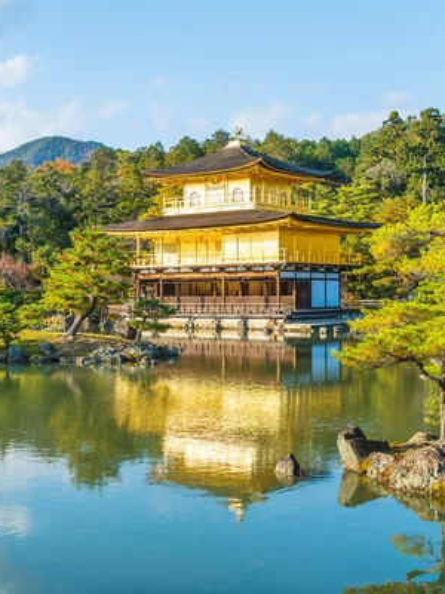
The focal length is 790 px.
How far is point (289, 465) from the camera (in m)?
9.438
